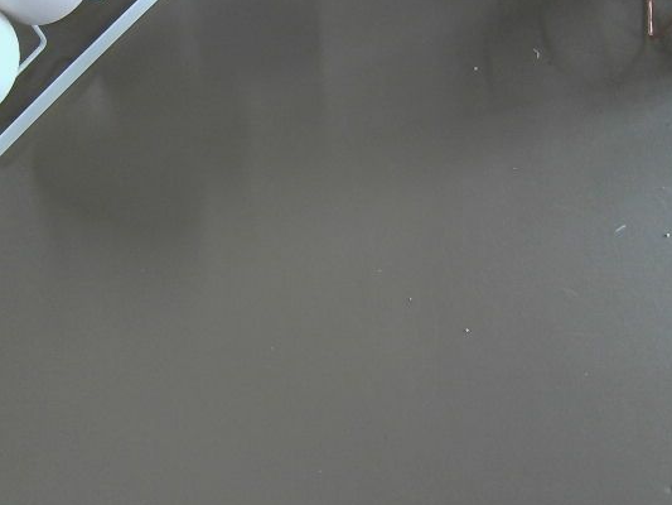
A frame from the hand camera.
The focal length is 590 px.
* **the surface at x=364, y=255 range from camera:** 41.7cm
* **distance from camera to the surface at x=440, y=136:** 43.7cm
* **the surface at x=333, y=460 distance from the surface at x=167, y=404:** 11.5cm
* **the surface at x=401, y=105 distance from lens:** 44.0cm
* **sensor-to-surface at x=333, y=460 distance:** 38.9cm
